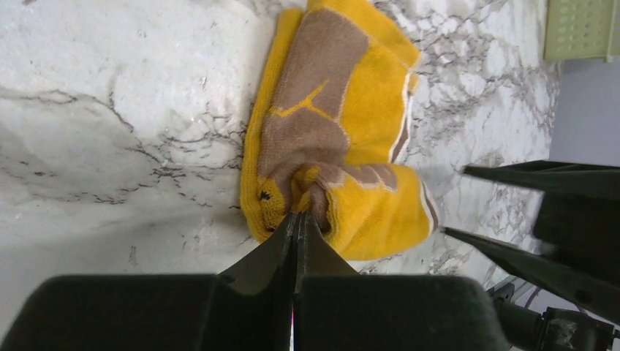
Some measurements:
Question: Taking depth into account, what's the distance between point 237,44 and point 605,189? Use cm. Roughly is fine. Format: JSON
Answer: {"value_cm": 22}

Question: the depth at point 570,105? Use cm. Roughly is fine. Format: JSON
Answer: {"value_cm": 67}

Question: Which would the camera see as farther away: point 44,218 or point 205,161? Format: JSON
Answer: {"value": "point 205,161"}

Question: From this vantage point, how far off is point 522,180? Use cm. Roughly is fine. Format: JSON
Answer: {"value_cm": 20}

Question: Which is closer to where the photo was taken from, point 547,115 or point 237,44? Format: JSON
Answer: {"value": "point 237,44"}

